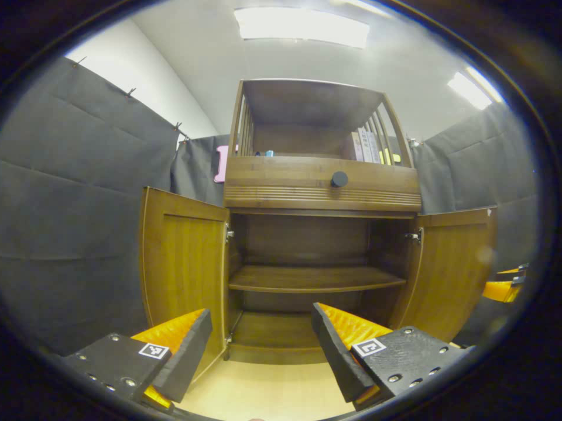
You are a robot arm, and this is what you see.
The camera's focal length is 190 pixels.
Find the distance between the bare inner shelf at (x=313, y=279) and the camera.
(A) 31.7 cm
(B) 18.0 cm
(B) 18.0 cm
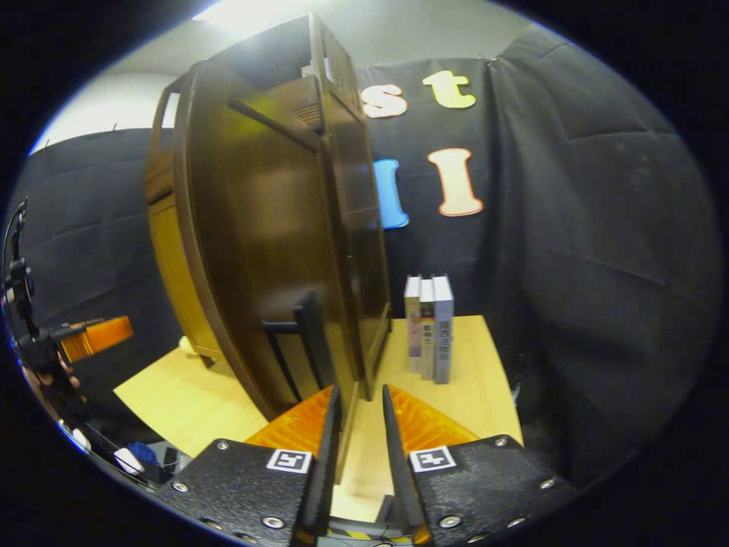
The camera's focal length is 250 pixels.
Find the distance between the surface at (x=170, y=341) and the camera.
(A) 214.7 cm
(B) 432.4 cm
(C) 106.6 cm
(C) 106.6 cm
